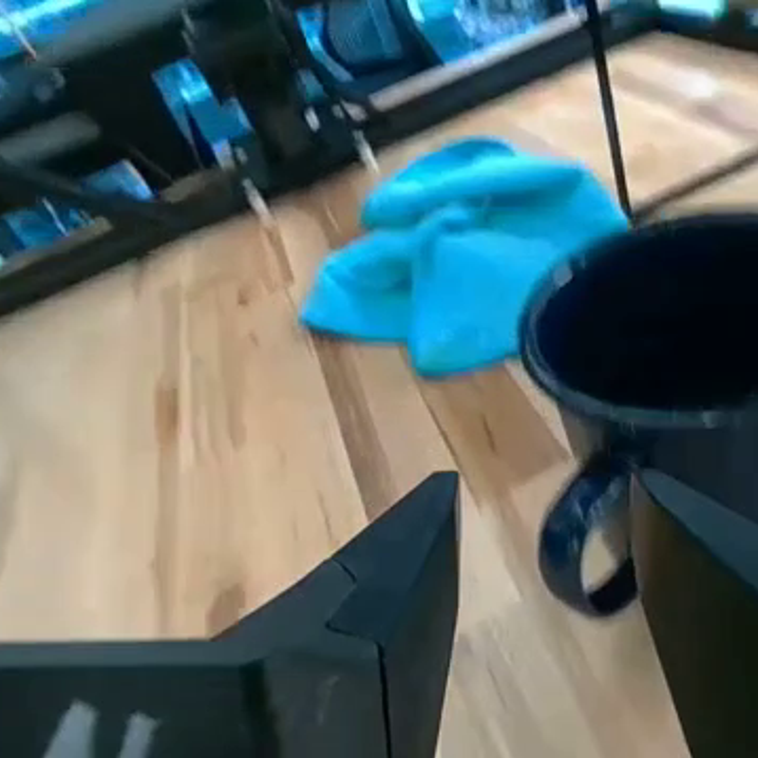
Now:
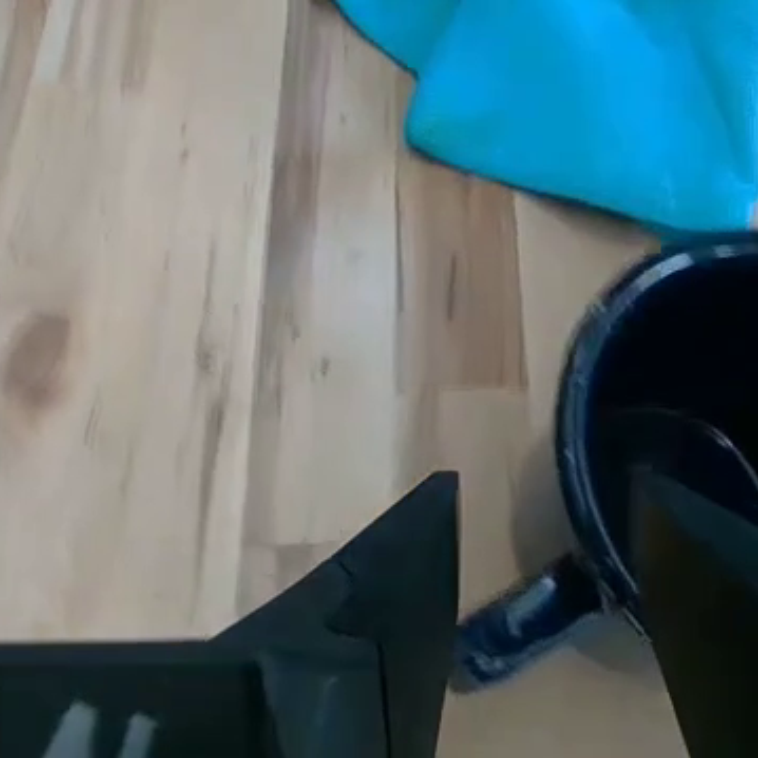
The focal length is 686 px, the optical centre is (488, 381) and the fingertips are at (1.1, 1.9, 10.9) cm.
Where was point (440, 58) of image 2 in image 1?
[417, 318]
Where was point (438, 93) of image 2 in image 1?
[425, 336]
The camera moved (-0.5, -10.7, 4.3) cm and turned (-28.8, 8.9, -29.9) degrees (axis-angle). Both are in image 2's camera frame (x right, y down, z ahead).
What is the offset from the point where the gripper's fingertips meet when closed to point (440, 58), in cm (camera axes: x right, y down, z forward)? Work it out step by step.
Same point in image 1: (417, 318)
Lens distortion: small
Without the rotation = (417, 318) rotated by (28.8, -8.9, 29.9) degrees = (438, -142)
Shift in y = -142 − 58 = -200 px
Pixels from centre = -142 − 381 = -523 px
Depth = (focal length × move down − pixels from centre × move ahead) ÷ shift = (686 × (-10.7) − (-523) × 4.3) ÷ (-200) = (-7340.2 − (-2248.9)) ÷ (-200) = -5091.3 ÷ (-200) = 25.5 cm
Right of the camera = (x − centre x) × depth ÷ focal length = (440 − 488) × 25.5 ÷ 686 = -1.8 cm
Down from the camera = (y − centre y) × depth ÷ focal length = (58 − 381) × 25.5 ÷ 686 = -12.0 cm
From the fingertips = (right, down, depth) − fingertips = (-1.8, -12.0, 25.5) − (1.1, 1.9, 10.9) = (-2.9, -13.9, 14.6) cm
Between the fingers? no
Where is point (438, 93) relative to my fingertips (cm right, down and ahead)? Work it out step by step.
Same point in image 1: (425, 336)
Lens distortion: small
Without the rotation = (425, 336) rotated by (28.8, -8.9, 29.9) degrees = (436, -112)
Shift in y = -112 − 93 = -205 px
Pixels from centre = -112 − 381 = -493 px
Depth = (focal length × move down − pixels from centre × move ahead) ÷ shift = (686 × (-10.7) − (-493) × 4.3) ÷ (-205) = (-7340.2 − (-2119.9)) ÷ (-205) = -5220.3 ÷ (-205) = 25.5 cm
Right of the camera = (x − centre x) × depth ÷ focal length = (438 − 488) × 25.5 ÷ 686 = -1.9 cm
Down from the camera = (y − centre y) × depth ÷ focal length = (93 − 381) × 25.5 ÷ 686 = -10.7 cm
From the fingertips = (right, down, depth) − fingertips = (-1.9, -10.7, 25.5) − (1.1, 1.9, 10.9) = (-3.0, -12.6, 14.6) cm
Between the fingers? no
